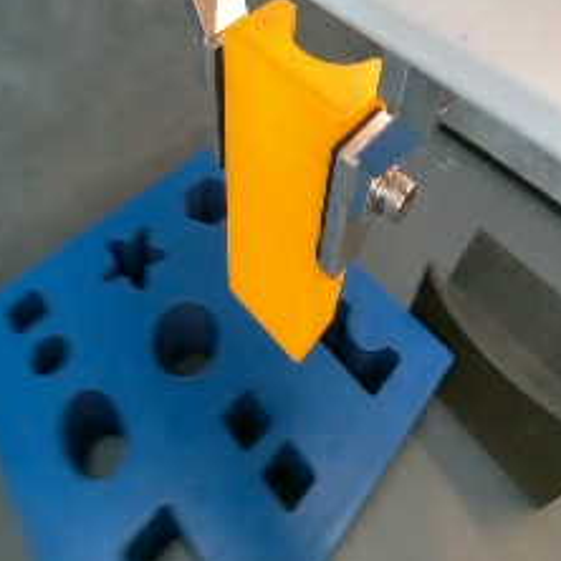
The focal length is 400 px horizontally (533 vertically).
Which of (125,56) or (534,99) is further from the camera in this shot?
(125,56)

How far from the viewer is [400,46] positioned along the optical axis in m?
0.08

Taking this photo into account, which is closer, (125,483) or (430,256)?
(125,483)

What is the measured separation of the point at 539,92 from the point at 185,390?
20.3 centimetres

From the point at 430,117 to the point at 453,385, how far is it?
0.22m

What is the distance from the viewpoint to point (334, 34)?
1.527 ft

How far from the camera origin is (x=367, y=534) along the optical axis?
0.25m

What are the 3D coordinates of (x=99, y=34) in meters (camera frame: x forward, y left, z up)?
(0.326, 0.154, 0.158)

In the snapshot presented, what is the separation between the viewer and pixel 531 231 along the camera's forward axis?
1.291 feet

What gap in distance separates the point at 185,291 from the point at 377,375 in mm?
135

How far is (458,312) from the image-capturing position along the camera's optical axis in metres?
0.26

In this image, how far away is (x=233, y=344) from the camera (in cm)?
24.6

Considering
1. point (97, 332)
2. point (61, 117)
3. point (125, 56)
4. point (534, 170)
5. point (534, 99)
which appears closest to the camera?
point (534, 99)

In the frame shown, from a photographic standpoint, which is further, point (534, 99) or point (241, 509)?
point (241, 509)

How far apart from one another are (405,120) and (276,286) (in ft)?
0.26

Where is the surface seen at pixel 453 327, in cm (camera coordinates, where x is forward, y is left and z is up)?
(26.0, -11.1, -2.2)

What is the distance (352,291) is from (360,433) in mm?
76

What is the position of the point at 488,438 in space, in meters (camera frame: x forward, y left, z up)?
(0.273, -0.140, -0.080)

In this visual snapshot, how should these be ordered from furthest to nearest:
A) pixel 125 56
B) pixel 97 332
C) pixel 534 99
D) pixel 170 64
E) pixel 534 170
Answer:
1. pixel 534 170
2. pixel 170 64
3. pixel 125 56
4. pixel 97 332
5. pixel 534 99

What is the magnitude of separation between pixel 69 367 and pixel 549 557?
0.30 metres

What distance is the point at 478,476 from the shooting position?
27.1 cm

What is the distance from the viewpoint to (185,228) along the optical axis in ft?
0.96

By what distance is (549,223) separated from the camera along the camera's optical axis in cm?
40.1
